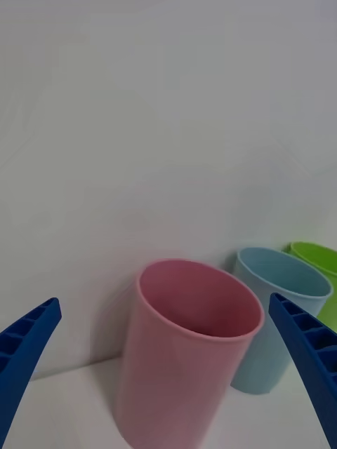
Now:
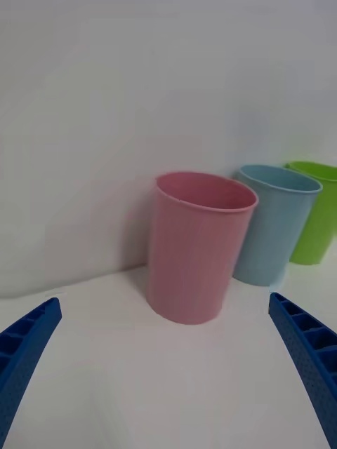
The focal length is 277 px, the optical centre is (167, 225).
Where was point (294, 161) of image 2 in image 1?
[297, 243]
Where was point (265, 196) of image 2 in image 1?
[268, 297]
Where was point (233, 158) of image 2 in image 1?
[232, 241]
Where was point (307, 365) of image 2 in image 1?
on the gripper
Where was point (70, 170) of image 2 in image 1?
[35, 253]
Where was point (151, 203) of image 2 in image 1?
[132, 290]
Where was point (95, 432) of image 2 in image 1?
out of view
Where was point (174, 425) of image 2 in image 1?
out of view
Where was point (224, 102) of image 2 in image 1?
[227, 184]
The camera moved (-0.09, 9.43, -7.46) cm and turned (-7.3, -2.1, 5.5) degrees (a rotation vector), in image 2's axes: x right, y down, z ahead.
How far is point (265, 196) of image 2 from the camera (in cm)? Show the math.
Same point in image 1: (268, 297)
Lens distortion: small
Corrected for the turn = (268, 297) rotated by (7.3, 2.1, -5.5) degrees = (282, 251)
Disparity in y = 251 - 196 = 55 px
Pixels from centre = 251 - 225 = 26 px
Depth = (focal length * move down - pixels from centre * move ahead) / disparity = (277 * 9.43 - 26 * (-7.46)) / 55 = (2612.11 - (-193.96)) / 55 = 2806.07 / 55 = 51.0 cm
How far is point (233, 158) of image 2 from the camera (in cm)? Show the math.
Same point in image 1: (232, 241)
Lens distortion: small
Corrected for the turn = (232, 241) rotated by (7.3, 2.1, -5.5) degrees = (243, 199)
Disparity in y = 199 - 158 = 41 px
Pixels from centre = 199 - 225 = -26 px
Depth = (focal length * move down - pixels from centre * move ahead) / disparity = (277 * 9.43 - (-26) * (-7.46)) / 41 = (2612.11 - 193.96) / 41 = 2418.15 / 41 = 59.0 cm
